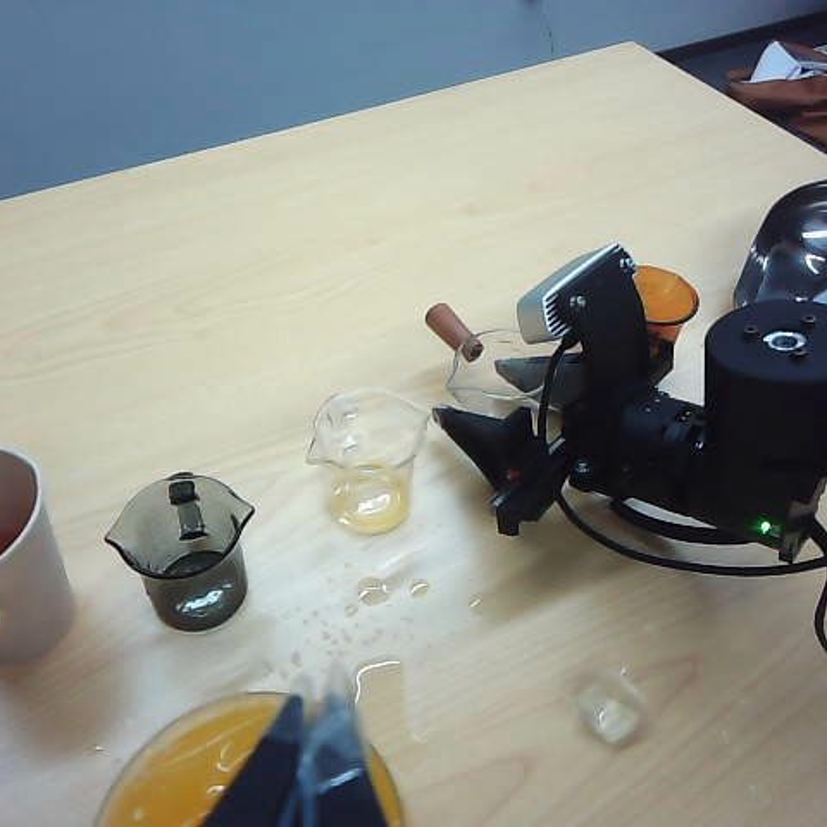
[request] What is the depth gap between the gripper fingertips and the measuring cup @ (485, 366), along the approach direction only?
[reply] Approximately 38.3 centimeters
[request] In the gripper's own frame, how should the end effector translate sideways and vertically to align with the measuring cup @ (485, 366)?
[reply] 6.8 centimeters right, 13.2 centimeters down
